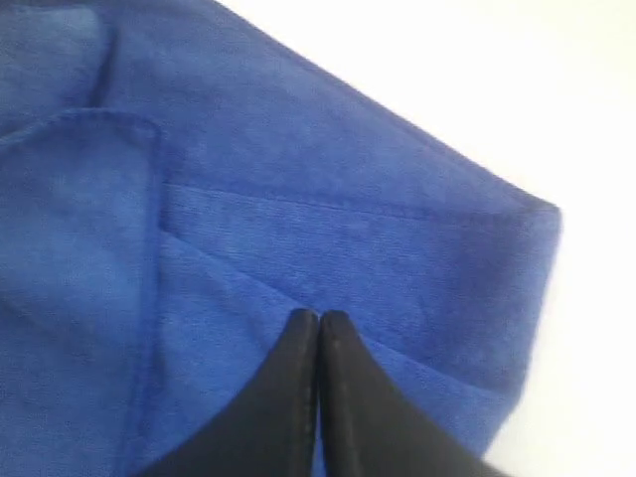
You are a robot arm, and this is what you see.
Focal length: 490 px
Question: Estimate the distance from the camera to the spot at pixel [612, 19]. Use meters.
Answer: 0.233

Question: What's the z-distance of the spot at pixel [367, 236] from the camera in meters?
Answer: 0.213

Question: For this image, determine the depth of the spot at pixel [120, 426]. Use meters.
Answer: 0.201

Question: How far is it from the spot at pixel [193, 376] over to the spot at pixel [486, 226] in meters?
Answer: 0.139

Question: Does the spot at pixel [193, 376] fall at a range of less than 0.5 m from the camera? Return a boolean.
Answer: true

